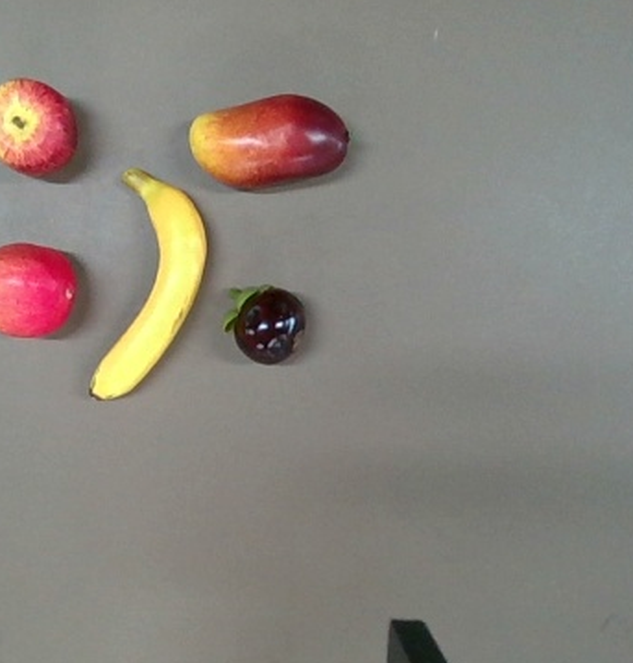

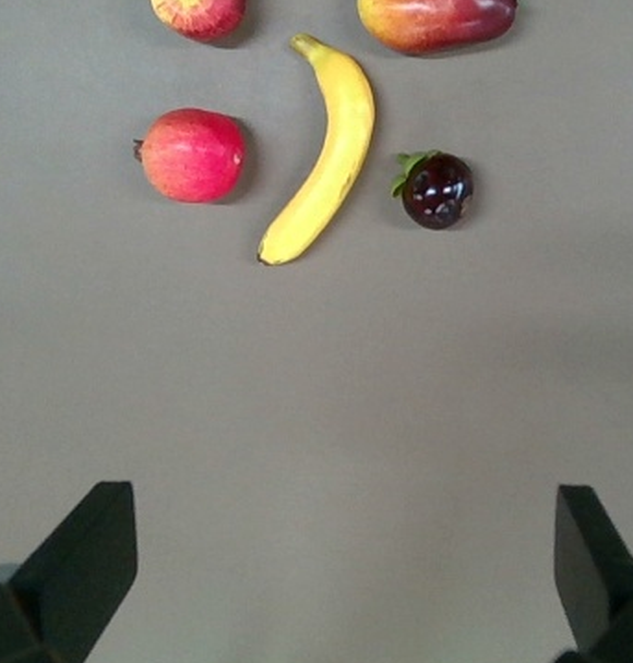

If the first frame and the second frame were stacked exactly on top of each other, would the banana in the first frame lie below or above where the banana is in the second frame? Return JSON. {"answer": "below"}
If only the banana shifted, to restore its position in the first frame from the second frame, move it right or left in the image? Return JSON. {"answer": "left"}
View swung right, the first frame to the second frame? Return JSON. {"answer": "no"}
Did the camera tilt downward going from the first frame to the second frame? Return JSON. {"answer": "yes"}
